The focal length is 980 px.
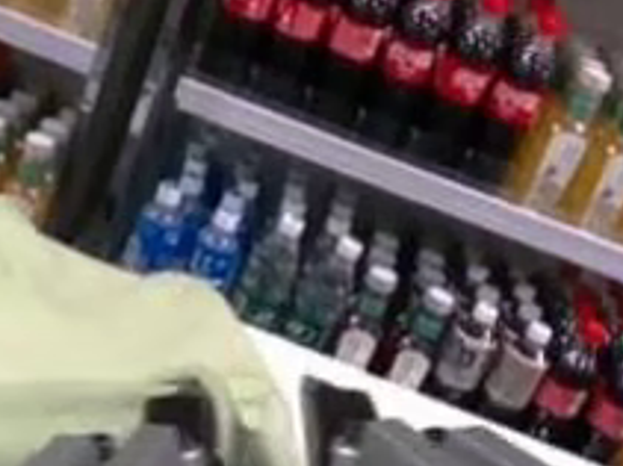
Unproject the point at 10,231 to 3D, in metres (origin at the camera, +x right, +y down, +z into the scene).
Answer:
(-0.155, -0.001, 0.492)

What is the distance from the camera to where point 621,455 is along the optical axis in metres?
1.341

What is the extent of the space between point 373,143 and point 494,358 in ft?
1.086

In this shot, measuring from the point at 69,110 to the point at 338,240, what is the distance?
17.15 inches

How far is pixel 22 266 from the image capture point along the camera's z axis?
0.469 meters

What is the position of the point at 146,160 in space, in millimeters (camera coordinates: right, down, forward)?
(-208, -91, 1213)

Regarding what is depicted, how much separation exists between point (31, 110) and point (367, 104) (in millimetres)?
477

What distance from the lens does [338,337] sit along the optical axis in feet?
4.332

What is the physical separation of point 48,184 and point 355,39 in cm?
44.7

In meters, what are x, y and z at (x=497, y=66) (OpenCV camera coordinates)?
(0.226, -0.205, 1.216)

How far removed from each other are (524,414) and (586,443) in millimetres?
88

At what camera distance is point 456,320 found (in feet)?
4.242

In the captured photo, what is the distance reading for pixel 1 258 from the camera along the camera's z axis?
47.1 cm

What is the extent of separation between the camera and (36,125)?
1359 mm

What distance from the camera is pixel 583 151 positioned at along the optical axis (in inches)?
48.60

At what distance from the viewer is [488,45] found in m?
1.208

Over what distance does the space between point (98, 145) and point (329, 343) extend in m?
0.408

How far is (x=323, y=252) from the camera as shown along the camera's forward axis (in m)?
1.287

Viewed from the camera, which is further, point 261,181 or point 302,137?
point 261,181
